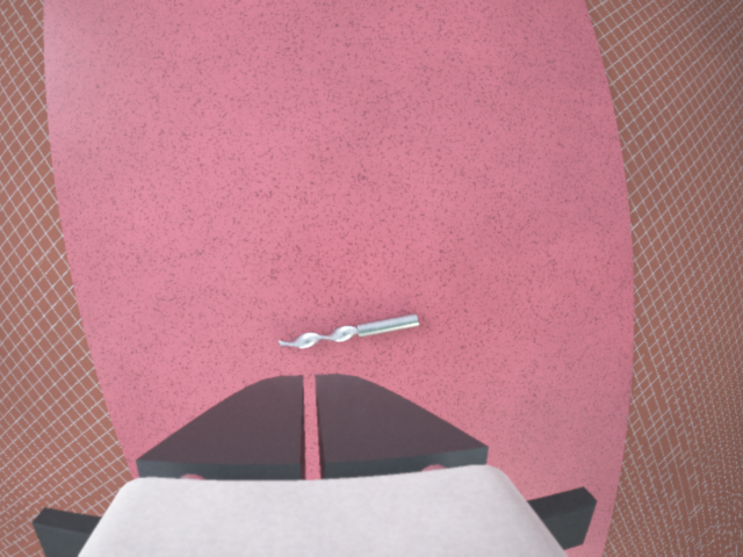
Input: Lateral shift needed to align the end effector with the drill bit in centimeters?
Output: 2.4 centimetres right
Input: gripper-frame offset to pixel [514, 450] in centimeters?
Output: 12.1 centimetres right, 7.7 centimetres down, 7.3 centimetres forward
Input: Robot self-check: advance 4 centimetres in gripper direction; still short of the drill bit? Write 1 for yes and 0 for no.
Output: 1
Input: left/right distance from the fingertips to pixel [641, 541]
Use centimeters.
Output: 27.5 centimetres right
